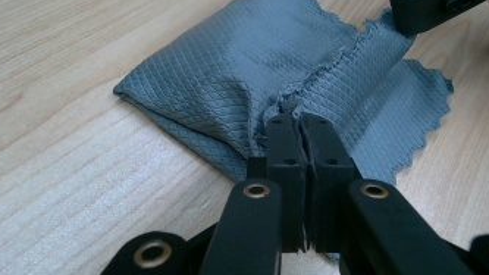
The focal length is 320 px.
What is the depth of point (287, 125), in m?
0.095
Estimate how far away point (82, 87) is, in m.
0.138
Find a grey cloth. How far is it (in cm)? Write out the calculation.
Location: (272, 59)
Opposite edges: (206, 19), (404, 165)
Apparent span = sqrt((404 - 206)^2 + (165 - 19)^2) = 246 px
Real span: about 11.0 cm
Distance = focal length * real span / apparent span = 320 * 11.0 / 246 = 14.3 cm
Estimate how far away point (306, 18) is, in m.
0.174
